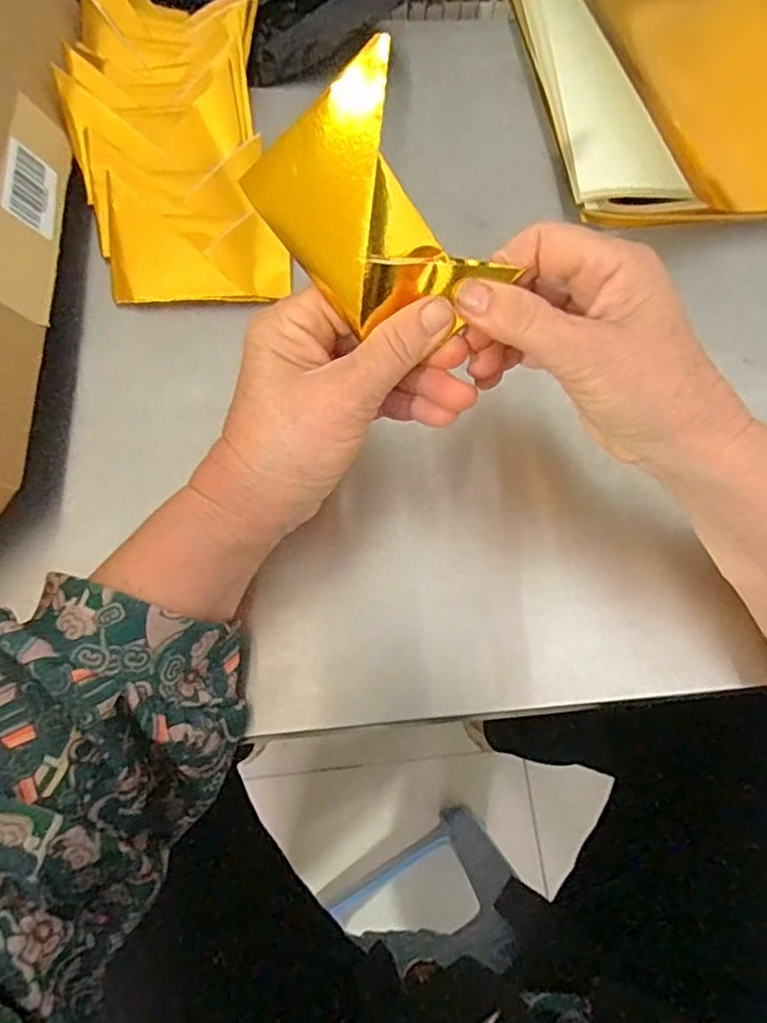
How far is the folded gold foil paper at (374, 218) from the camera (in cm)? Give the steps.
Opposite edges: (377, 32), (515, 282)
Real size ≈ 11.4 cm
Apparent size = sqrt((515 - 377)^2 + (282 - 32)^2) = 286 px
Focal length ≈ 640 px
Distance = focal length * real size / apparent size = 640 * 11.4 / 286 = 25.5 cm
